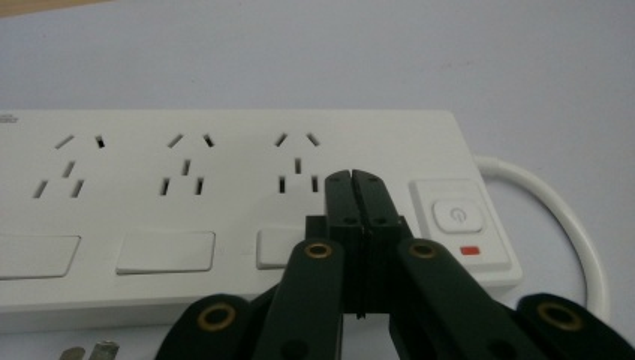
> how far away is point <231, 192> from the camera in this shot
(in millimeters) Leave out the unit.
122
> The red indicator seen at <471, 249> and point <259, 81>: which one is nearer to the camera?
red indicator seen at <471, 249>
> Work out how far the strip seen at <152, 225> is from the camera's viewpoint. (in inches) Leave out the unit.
4.4
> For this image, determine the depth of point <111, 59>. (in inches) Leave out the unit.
8.1
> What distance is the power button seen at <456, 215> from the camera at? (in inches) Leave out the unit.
4.8
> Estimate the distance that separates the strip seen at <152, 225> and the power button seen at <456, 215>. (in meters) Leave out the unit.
0.109
